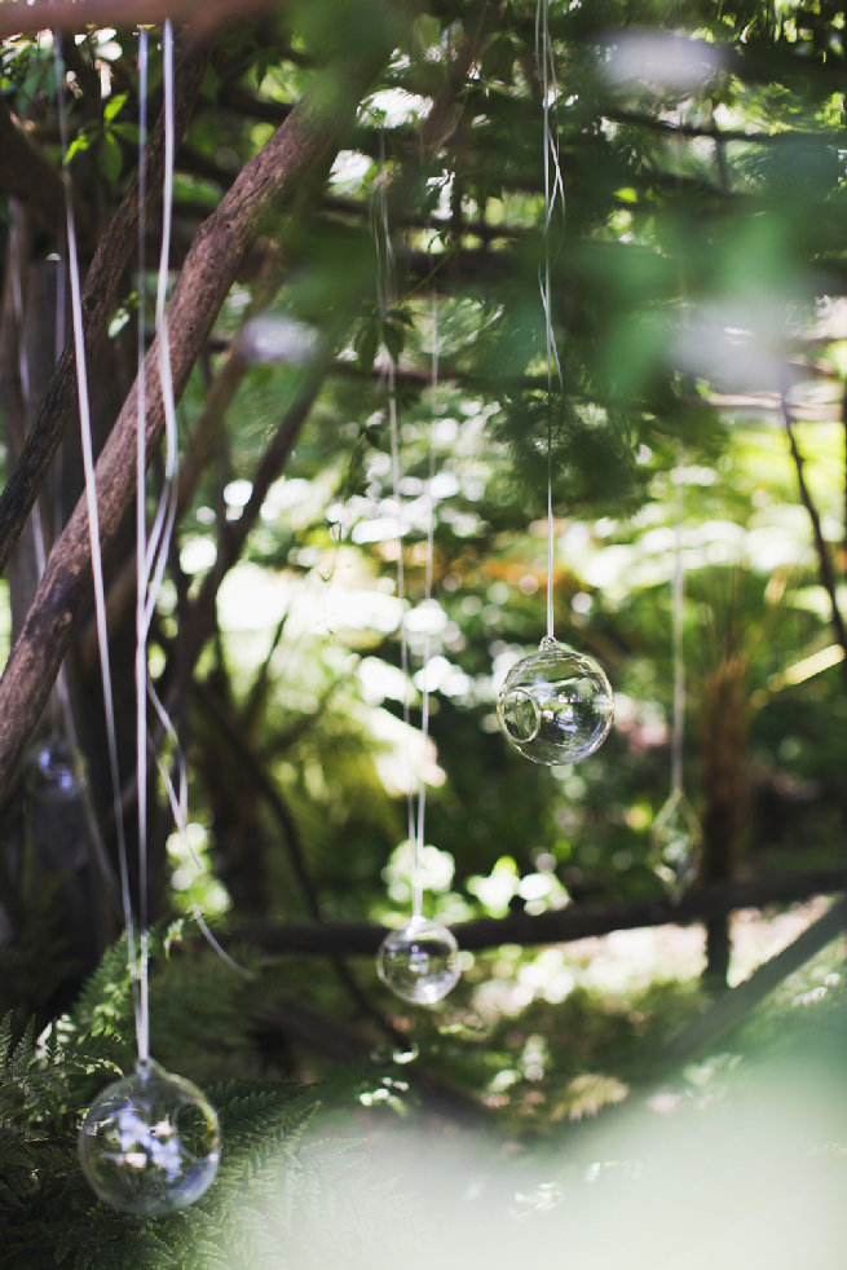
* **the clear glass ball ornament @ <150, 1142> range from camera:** 1.0 metres
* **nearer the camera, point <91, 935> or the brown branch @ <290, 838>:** Point <91, 935>
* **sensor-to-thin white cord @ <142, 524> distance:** 1.0 metres
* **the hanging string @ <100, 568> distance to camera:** 1.0 metres
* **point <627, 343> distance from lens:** 1.3 metres
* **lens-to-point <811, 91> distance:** 1.2 metres
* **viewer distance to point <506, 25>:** 1.4 metres
